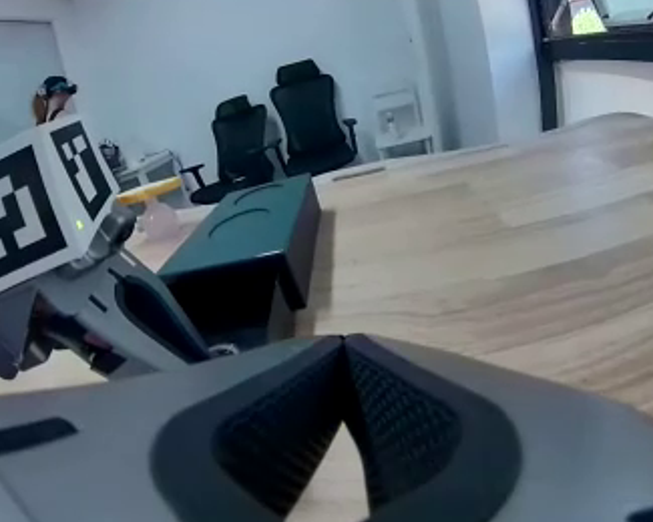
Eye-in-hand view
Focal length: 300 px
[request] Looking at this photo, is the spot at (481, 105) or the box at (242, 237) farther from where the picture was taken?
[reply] the spot at (481, 105)
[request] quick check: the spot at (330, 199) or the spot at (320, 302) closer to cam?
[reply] the spot at (320, 302)
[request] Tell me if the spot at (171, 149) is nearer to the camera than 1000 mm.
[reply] no
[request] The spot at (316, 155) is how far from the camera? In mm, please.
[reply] 2175 mm
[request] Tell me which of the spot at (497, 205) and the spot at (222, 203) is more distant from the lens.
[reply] the spot at (222, 203)
